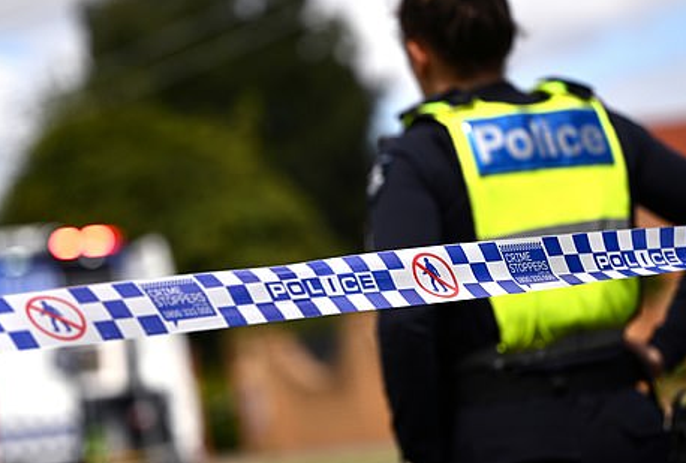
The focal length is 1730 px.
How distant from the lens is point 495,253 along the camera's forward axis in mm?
3381

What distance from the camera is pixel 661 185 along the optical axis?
3696mm

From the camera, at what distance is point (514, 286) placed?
3356 millimetres

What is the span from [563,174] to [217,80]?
4636 centimetres

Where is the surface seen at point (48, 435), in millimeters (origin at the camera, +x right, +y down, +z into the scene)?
(-2771, 1918, 16239)

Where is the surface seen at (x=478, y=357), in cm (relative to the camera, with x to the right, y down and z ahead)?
(27, 25, 341)

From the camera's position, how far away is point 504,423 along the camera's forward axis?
3.34 metres

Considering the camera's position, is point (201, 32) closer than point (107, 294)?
No

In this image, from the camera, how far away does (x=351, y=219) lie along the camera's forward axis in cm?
5149

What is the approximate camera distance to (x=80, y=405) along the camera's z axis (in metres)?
16.5

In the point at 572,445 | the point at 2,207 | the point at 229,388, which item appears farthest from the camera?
the point at 2,207

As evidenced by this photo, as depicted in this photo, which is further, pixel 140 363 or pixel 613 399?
pixel 140 363

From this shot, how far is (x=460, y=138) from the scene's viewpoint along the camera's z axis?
3506 mm

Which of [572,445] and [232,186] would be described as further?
[232,186]

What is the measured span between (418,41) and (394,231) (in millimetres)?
461

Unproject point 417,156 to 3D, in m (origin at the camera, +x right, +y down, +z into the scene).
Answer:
(0.15, -0.15, 3.48)

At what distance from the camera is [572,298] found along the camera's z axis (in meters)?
3.46

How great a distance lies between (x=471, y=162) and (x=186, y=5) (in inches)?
1937

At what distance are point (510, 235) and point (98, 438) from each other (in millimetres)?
13622

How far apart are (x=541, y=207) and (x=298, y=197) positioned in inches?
1644

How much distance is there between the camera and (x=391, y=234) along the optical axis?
136 inches

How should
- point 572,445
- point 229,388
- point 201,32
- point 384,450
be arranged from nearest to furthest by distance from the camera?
point 572,445, point 384,450, point 229,388, point 201,32

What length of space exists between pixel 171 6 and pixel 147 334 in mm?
49413
